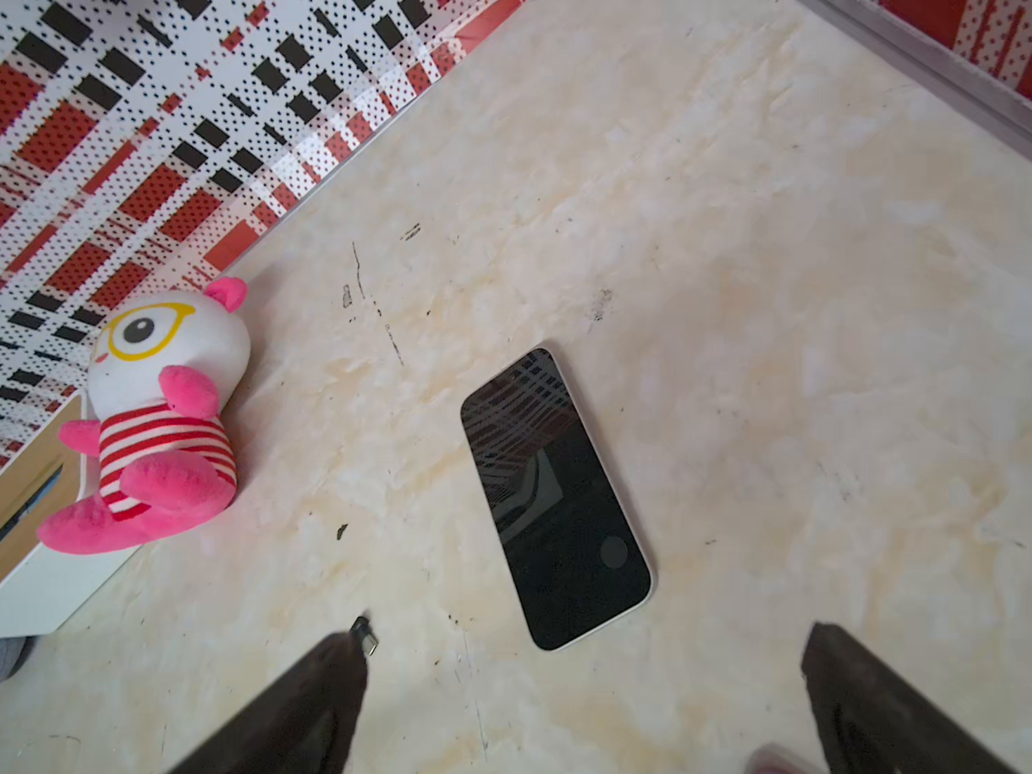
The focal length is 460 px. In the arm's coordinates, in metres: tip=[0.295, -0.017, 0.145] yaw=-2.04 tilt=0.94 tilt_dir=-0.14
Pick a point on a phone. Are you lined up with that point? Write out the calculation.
Phone: at (581, 572)
Going straight down, the gripper lands at: (703, 644)
Error right in the picture: about -0.058 m
Error up in the picture: about 0.030 m
Picture right, in the arm's axes = (cos(yaw), sin(yaw)) = (cos(-2.04), sin(-2.04)) = (-0.452, -0.892)
Picture up, in the arm's axes = (-sin(yaw), cos(yaw)) = (0.892, -0.452)
Move = error right * picture right + error up * picture up = -0.058 * (-0.452, -0.892) + 0.030 * (0.892, -0.452) = (0.053, 0.038) m
New position = tip + move = (0.295, -0.017) + (0.053, 0.038) = (0.348, 0.021) m
Length of the move = sqrt(0.053^2 + 0.038^2) = 0.065 m
Lined up (within 0.02 m)? 0.065 >= 0.02, so no
